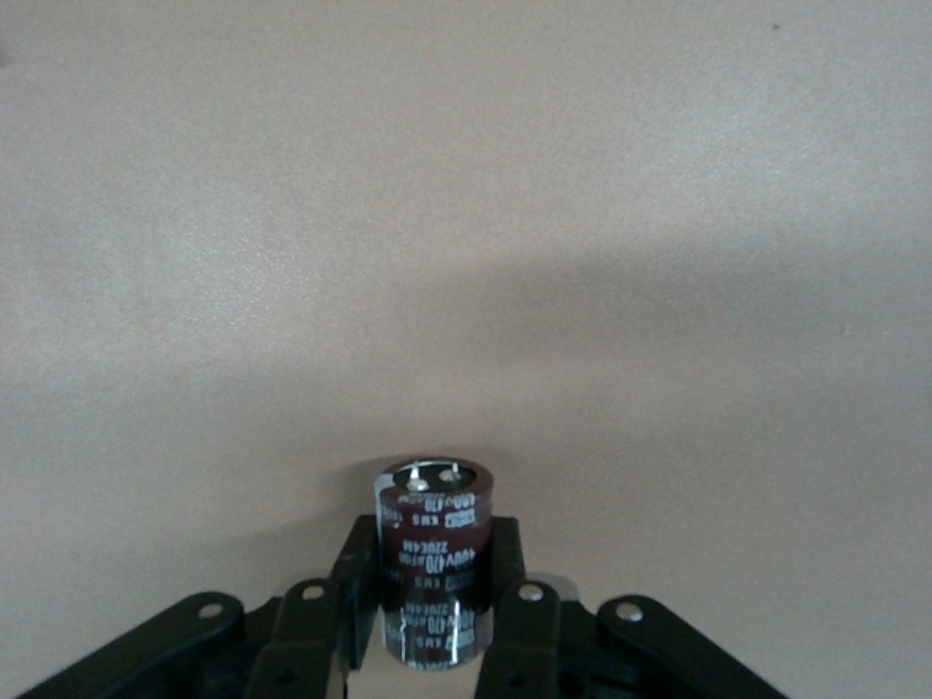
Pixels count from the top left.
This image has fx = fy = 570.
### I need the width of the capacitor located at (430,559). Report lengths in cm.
Roughly 2.6 cm.

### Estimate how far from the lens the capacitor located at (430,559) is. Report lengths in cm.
Maybe 12.7 cm.

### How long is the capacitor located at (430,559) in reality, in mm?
Approximately 49 mm.

